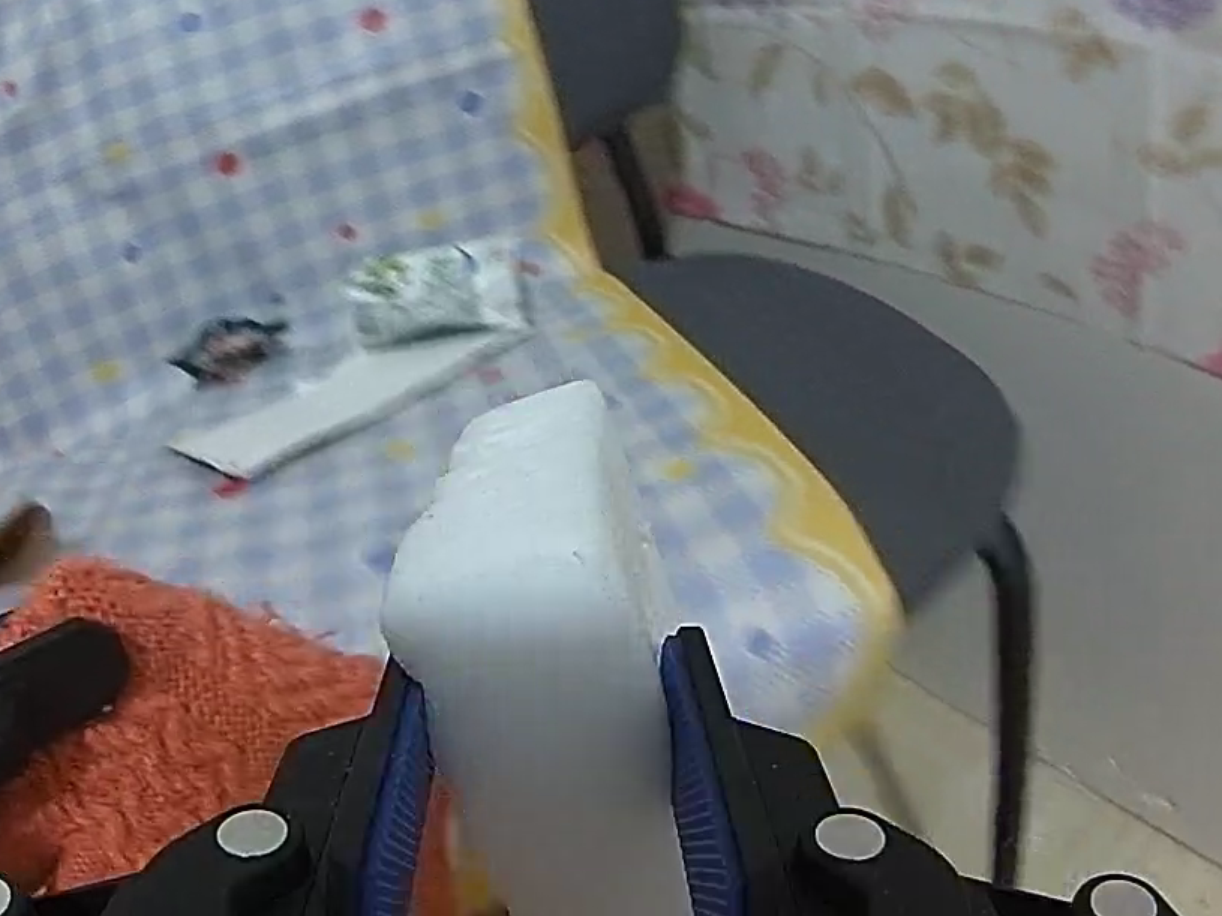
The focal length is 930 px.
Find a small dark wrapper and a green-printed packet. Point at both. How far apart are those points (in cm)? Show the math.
Small dark wrapper: pixel (233, 347), depth ≈ 55.0 cm
Green-printed packet: pixel (432, 294), depth ≈ 53.7 cm
Gap across the image ≈ 13.0 cm
Depth gap = 55.0 − 53.7 = 1.3 cm
Distance = √(gap across the image² + depth gap²) = √(13.0² + 1.3²) = 13.1 cm
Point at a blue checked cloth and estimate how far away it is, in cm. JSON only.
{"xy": [117, 129], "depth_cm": 52.3}
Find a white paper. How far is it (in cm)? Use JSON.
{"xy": [342, 407], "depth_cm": 48.7}
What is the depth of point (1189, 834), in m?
0.561
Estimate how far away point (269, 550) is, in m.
0.372
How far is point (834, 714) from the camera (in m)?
0.304
